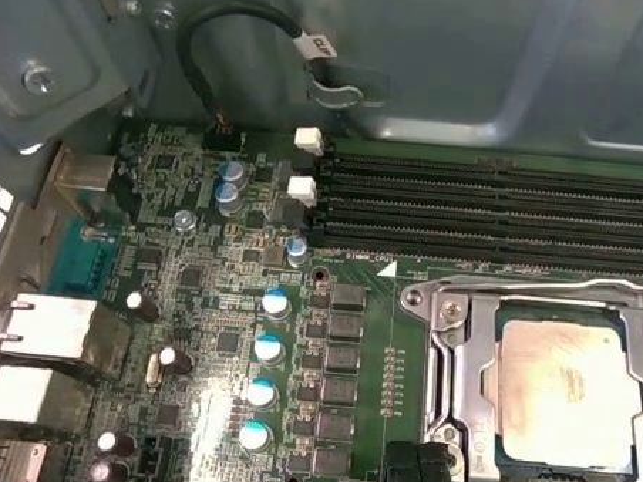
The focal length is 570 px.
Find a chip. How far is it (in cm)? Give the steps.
Pixel: (330, 461)
Edge pixels: (313, 462), (349, 462)
Size in the image = 349 − 313 = 36 px
Actual size ≈ 1.1 cm
Depth = focal length × actual size ÷ size in the image = 570 × 1.1 ÷ 36 = 17.4 cm
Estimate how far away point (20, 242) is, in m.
0.160
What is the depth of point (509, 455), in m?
0.164
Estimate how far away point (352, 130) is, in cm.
21.5
